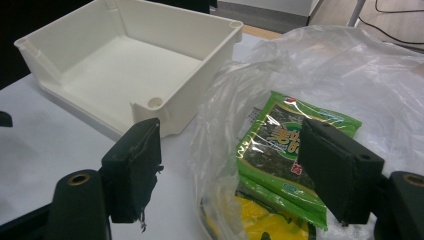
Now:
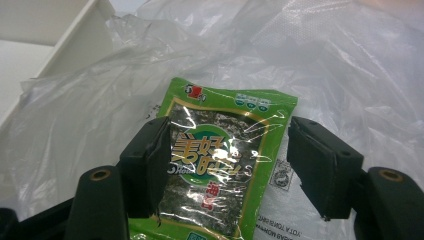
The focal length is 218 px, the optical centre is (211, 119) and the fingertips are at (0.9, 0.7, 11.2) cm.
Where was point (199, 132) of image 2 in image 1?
[291, 127]
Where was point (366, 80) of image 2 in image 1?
[416, 117]
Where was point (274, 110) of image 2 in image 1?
[346, 124]
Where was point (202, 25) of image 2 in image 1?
[300, 62]
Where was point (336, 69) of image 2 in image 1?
[394, 108]
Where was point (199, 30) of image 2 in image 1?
[298, 64]
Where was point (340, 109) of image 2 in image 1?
[390, 138]
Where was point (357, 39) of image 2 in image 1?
[412, 92]
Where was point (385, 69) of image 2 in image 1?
out of view
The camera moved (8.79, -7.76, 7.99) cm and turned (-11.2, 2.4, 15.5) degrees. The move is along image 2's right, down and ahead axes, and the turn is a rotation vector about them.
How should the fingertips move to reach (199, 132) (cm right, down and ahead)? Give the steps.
In image 1: (291, 127)
Lens distortion: small
With the camera's turn undone = (291, 127) rotated by (11.2, -2.4, -15.5) degrees = (276, 64)
Parallax in x = 276 − 199 = 77 px
Pixels from centre = 276 − 211 = 65 px
Depth = (focal length × move right − pixels from centre × move ahead) / parallax = (218 × 8.79 − 65 × 7.99) / 77 = (1916.22 − 519.35) / 77 = 1396.87 / 77 = 18.1 cm
Right of the camera = (x − centre x) × depth / focal length = (199 − 211) × 18.1 / 218 = -1.0 cm
Down from the camera = (y − centre y) × depth / focal length = (132 − 119) × 18.1 / 218 = 1.1 cm
From the fingertips = (right, down, depth) − fingertips = (-1.0, 1.1, 18.1) − (0.9, 0.7, 11.2) = (-1.9, 0.4, 6.9) cm
Would the fingertips close on that exact spot? no
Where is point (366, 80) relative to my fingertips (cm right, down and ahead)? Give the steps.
In image 1: (416, 117)
Lens distortion: small
With the camera's turn undone = (416, 117) rotated by (11.2, -2.4, -15.5) degrees = (395, 21)
Parallax in y = 21 − 80 = -59 px
Pixels from centre = 21 − 119 = -98 px
Depth = (focal length × move down − pixels from centre × move ahead) / parallax = (218 × (-7.76) − (-98) × 7.99) / (-59) = (-1691.68 − (-783.02)) / (-59) = -908.66 / (-59) = 15.4 cm
Right of the camera ≈ 11.1 cm
Down from the camera ≈ -2.8 cm
From the fingertips = (right, down, depth) − fingertips = (11.1, -2.8, 15.4) − (0.9, 0.7, 11.2) = (10.2, -3.5, 4.2) cm
Would the fingertips close on that exact spot? no
